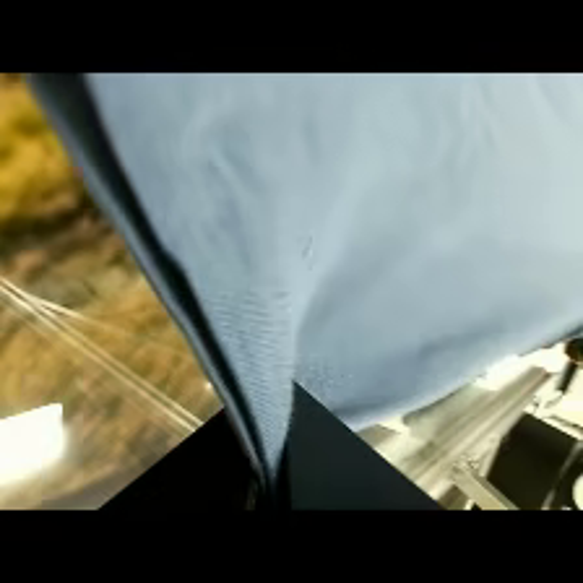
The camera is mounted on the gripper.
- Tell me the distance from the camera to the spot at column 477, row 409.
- About 26.4 inches
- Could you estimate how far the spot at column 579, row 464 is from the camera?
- About 27.5 inches
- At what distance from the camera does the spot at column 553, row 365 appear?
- About 36.4 inches
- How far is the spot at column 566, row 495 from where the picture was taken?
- About 27.6 inches
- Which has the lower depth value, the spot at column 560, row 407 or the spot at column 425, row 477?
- The spot at column 425, row 477
